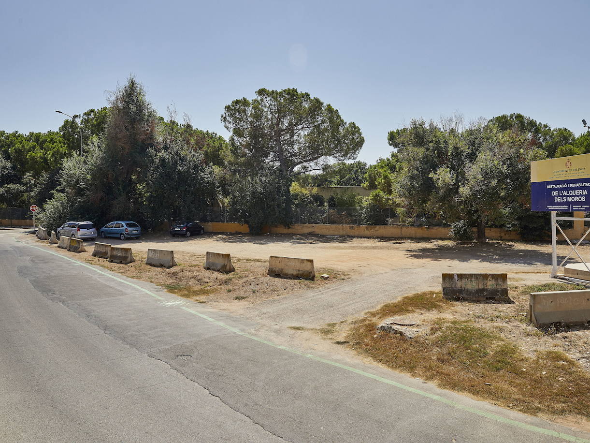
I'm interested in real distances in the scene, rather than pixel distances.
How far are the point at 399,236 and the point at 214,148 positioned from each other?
29.5 m

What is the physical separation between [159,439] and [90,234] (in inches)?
1146

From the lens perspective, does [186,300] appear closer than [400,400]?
No

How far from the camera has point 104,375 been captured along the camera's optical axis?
18.2 ft

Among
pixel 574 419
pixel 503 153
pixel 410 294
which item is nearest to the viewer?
pixel 574 419

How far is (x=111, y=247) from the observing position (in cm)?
1887

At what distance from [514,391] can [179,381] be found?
4.49m

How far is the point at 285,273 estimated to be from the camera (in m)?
13.0

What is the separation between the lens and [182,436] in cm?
397

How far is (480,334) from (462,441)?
3424mm

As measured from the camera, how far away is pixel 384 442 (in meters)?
3.80

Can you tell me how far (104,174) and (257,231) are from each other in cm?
1547

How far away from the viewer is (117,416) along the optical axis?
4402 mm

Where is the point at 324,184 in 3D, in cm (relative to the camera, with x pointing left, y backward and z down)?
(-303, -3860, -377)

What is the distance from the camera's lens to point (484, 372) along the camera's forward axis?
214 inches

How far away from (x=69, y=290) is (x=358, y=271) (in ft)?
31.6

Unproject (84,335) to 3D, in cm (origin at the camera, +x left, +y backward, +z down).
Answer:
(404, -747, 219)

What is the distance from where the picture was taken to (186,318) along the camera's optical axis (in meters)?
8.75

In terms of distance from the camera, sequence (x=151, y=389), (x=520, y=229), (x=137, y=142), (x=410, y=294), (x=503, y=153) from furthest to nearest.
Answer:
1. (x=137, y=142)
2. (x=520, y=229)
3. (x=503, y=153)
4. (x=410, y=294)
5. (x=151, y=389)

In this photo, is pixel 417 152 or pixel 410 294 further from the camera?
pixel 417 152

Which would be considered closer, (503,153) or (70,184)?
(503,153)

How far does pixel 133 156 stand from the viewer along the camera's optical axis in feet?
116

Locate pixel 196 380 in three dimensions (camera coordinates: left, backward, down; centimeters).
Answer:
(137, -536, 222)
